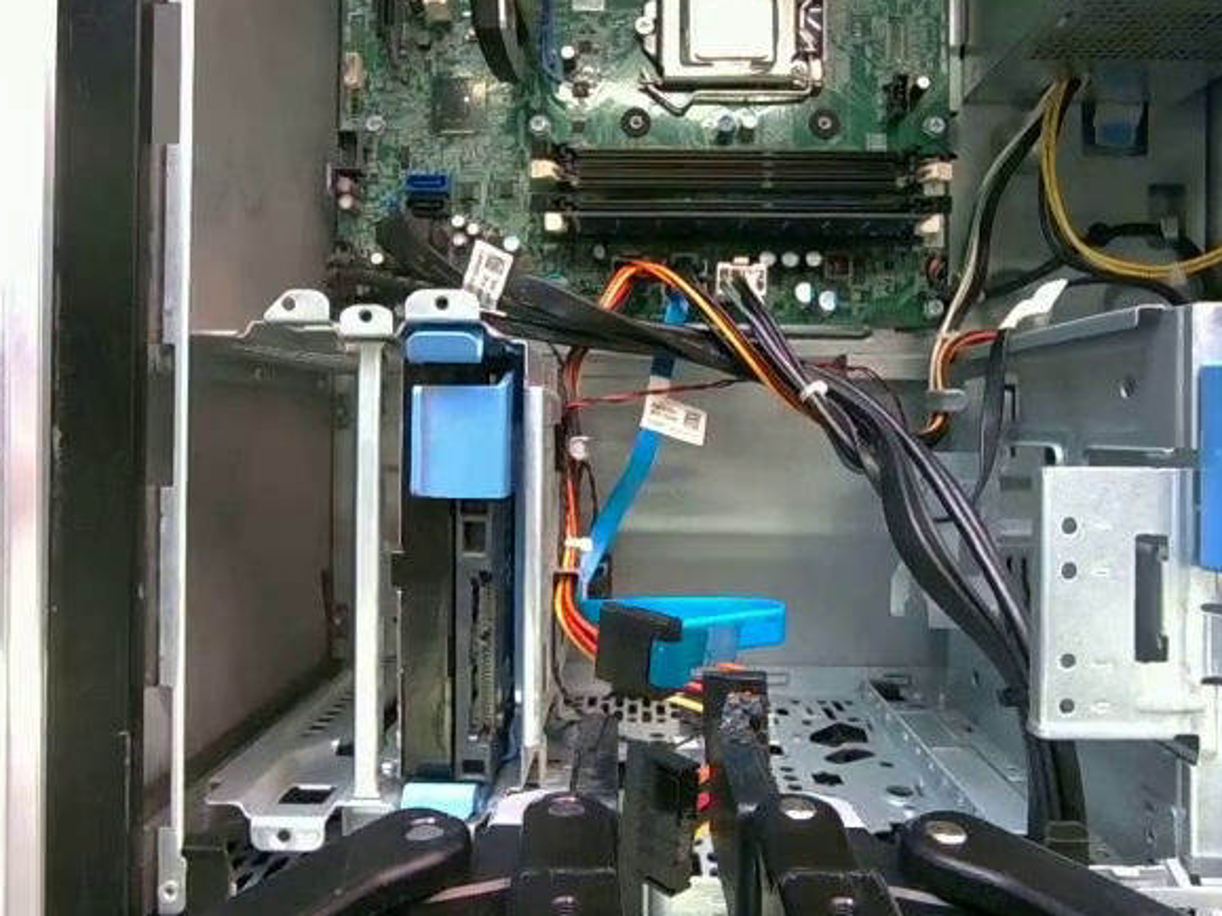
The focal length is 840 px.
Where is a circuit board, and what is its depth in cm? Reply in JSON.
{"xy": [811, 1], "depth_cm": 32.8}
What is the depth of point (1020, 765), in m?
0.27
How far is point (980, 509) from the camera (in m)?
0.26
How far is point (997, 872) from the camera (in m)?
0.10
